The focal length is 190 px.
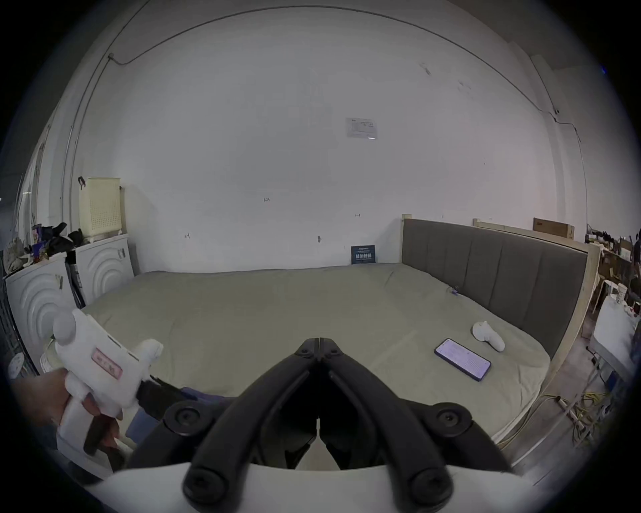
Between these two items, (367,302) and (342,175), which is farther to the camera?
(342,175)

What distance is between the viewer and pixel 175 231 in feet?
3.776

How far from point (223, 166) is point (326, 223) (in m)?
0.821

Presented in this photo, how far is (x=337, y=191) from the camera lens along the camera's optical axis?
1203 millimetres

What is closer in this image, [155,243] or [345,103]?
[345,103]

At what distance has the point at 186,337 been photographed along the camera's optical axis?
18.61 inches

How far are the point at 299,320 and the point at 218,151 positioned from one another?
4.031 ft

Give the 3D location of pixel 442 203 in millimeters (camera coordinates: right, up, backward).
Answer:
(979, 431, -1279)

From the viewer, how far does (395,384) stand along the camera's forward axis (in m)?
0.340

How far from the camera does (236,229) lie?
1197 mm

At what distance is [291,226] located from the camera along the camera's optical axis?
1227 mm

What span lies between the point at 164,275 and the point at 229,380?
123.2 centimetres

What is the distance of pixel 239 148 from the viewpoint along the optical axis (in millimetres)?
1080

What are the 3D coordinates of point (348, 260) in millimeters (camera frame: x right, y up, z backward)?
(196, -23, -1311)

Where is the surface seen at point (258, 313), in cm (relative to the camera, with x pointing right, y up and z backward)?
(-23.1, -20.9, -66.1)

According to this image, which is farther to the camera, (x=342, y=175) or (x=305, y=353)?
(x=342, y=175)

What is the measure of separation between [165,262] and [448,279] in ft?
6.168

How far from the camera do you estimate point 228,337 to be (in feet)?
1.663

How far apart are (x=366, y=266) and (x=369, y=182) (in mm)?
568

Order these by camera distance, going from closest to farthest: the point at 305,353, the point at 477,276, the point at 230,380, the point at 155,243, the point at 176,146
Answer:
1. the point at 305,353
2. the point at 230,380
3. the point at 477,276
4. the point at 176,146
5. the point at 155,243

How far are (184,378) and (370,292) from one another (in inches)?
29.33

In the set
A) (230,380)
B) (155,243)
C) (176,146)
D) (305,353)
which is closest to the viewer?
(305,353)

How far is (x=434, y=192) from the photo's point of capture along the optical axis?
1255 mm
